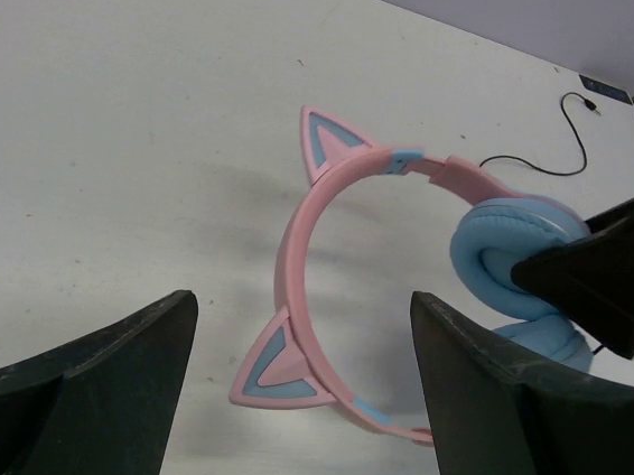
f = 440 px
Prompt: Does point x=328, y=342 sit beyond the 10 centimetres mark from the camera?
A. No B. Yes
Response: B. Yes

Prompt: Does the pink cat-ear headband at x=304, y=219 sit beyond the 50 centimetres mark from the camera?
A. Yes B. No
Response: B. No

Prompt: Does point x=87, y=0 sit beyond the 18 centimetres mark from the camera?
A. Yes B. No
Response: A. Yes

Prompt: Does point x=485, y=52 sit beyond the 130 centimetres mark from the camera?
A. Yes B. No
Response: B. No

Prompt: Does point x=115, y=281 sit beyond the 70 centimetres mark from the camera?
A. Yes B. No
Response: B. No

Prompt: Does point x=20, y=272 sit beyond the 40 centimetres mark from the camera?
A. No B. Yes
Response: A. No

